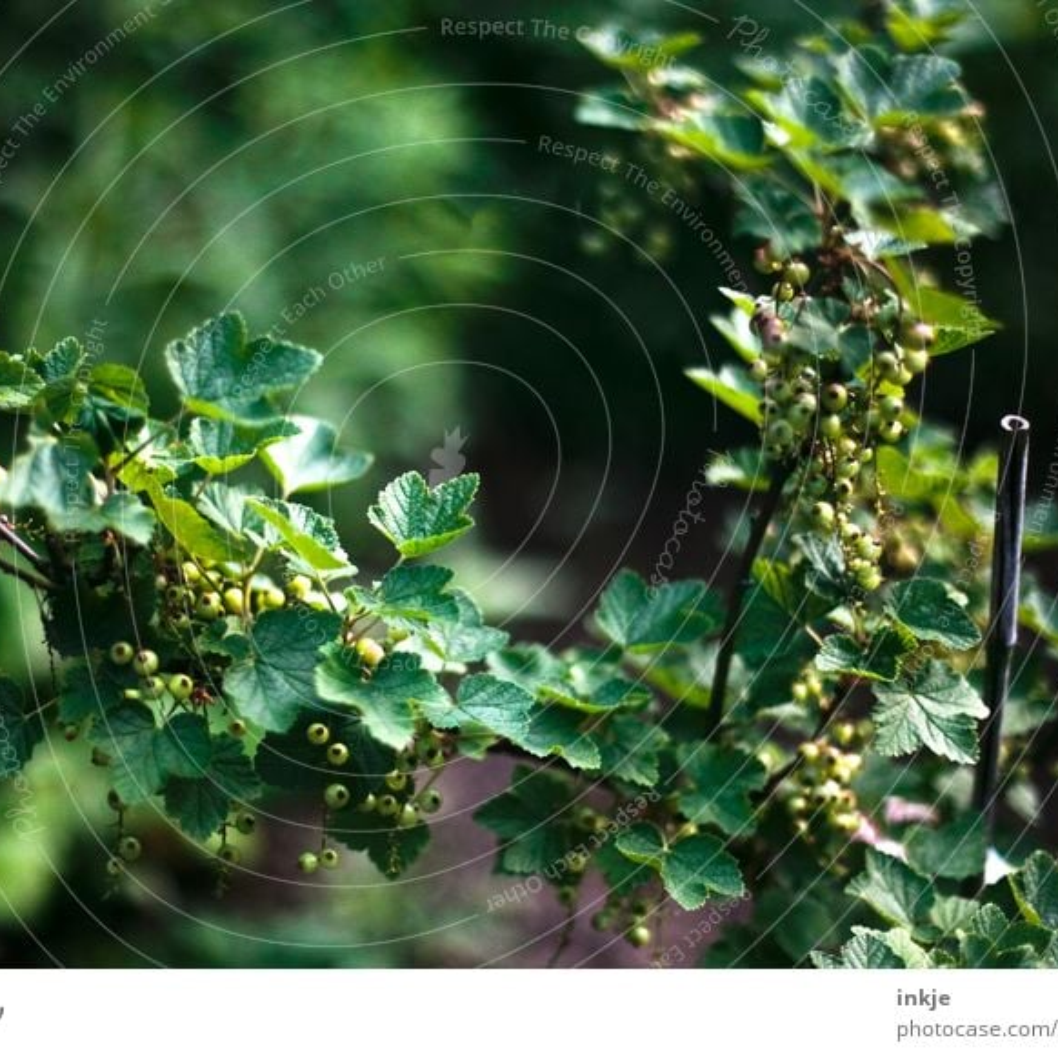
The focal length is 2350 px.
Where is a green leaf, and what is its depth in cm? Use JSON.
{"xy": [237, 369], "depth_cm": 88.4}
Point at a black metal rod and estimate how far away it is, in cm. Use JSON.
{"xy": [1000, 608], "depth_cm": 99.4}
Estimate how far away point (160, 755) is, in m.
0.901
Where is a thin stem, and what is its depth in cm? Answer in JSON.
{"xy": [740, 593], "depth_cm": 102.5}
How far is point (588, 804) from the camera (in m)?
1.028
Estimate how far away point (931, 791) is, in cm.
112.3
